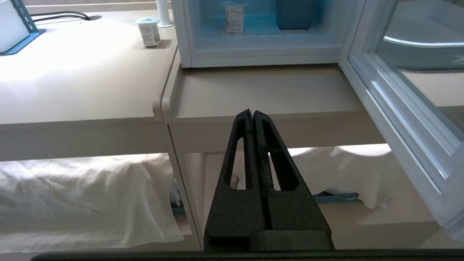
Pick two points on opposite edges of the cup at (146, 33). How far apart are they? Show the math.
Real span ≈ 6.9 cm
Edge pixels: (146, 18), (147, 46)
Span in the image = √((147 − 146)² + (46 − 18)²) = 28 px
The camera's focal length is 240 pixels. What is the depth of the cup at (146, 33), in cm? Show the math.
Distance = focal length × real span / span in the image = 240 × 6.9 / 28 = 59.1 cm
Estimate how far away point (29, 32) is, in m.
0.72
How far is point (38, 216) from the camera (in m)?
0.75
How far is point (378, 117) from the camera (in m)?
0.35
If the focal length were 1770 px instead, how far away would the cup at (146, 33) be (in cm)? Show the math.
Distance = focal length × real span / span in the image = 1770 × 6.9 / 28 = 436.2 cm
